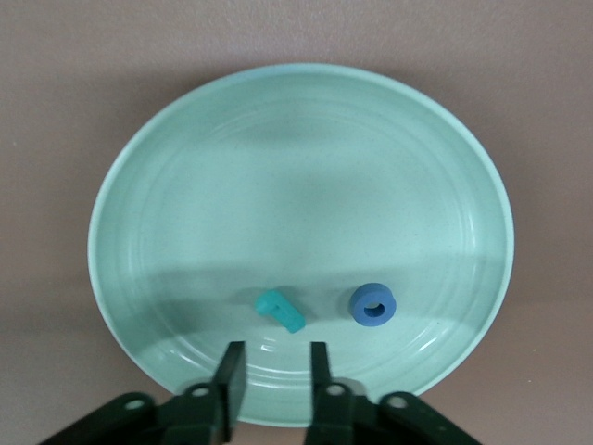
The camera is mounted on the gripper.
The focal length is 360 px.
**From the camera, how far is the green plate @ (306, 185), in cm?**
17.1 cm.

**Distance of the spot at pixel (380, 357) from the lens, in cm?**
21.1 cm.

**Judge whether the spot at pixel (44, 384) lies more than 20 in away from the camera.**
Nope.

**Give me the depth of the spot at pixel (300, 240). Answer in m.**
0.184 m.

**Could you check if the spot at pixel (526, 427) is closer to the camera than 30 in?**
Yep.

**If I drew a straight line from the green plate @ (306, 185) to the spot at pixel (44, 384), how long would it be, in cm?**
20.8 cm.

